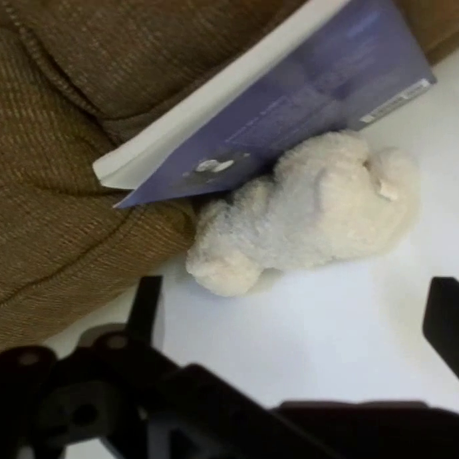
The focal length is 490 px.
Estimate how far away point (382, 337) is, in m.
0.36
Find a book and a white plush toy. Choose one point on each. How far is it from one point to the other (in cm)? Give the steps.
Book: at (304, 100), depth ≈ 25.9 cm
White plush toy: at (304, 206), depth ≈ 31.3 cm
Offset in the image plane ≈ 5.4 cm
Depth offset = 31.3 − 25.9 = 5.4 cm
Straight-line distance = √(offset in the image plane² + depth offset²) = √(5.4² + 5.4²) = 7.6 cm
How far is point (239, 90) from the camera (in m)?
0.21
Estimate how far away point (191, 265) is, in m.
0.37
